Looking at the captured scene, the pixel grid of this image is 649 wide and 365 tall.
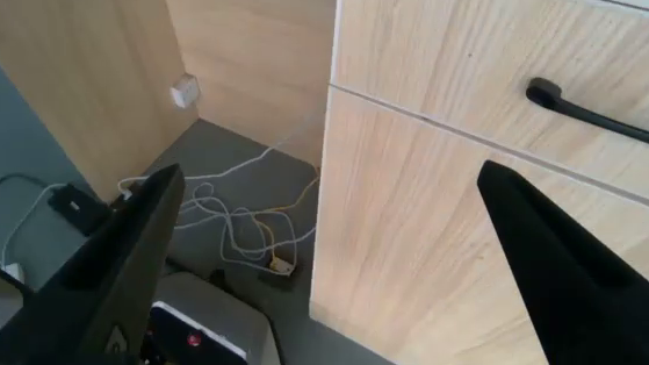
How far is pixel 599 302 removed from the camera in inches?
2.97

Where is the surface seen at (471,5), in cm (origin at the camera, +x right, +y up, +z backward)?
(9.1, 10.9, -23.8)

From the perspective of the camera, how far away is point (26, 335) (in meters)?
0.060

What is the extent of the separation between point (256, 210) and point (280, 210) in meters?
0.081

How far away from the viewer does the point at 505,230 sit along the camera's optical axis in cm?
11.0

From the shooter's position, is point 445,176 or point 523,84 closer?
point 523,84

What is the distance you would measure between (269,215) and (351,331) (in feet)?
1.509

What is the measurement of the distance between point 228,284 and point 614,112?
1.052 metres

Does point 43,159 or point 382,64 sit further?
point 43,159

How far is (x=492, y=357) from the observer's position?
2.128 ft

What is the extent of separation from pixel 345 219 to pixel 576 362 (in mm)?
434

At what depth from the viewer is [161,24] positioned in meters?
1.100

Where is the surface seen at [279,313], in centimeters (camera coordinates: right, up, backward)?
(-13.1, -37.9, -108.1)

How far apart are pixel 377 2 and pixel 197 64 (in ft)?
3.592

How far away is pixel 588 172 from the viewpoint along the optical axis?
0.958 feet

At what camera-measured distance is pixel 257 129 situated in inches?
52.92

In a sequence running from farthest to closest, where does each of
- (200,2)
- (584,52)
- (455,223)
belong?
(200,2) > (455,223) > (584,52)

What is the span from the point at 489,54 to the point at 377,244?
32.4 centimetres

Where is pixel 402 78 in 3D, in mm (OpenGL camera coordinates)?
(61, 82, -301)

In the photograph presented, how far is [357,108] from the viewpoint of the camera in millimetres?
348

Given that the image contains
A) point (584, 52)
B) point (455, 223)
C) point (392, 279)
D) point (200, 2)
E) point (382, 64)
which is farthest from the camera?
point (200, 2)

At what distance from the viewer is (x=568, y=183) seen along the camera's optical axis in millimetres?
307

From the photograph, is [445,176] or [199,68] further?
[199,68]
